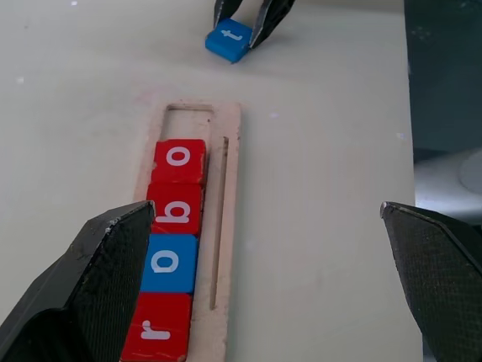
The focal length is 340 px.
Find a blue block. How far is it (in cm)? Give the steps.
Location: (228, 39)
Edges: (213, 30), (248, 49)
Span in the image = √((248 − 213)² + (49 − 30)²) = 40 px
Physical span ≈ 3.1 cm
Distance from the camera = focal length × physical span ÷ span in the image = 340 × 3.1 ÷ 40 = 26.4 cm
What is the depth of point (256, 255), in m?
0.18
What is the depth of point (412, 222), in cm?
8.5
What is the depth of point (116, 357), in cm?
7.4
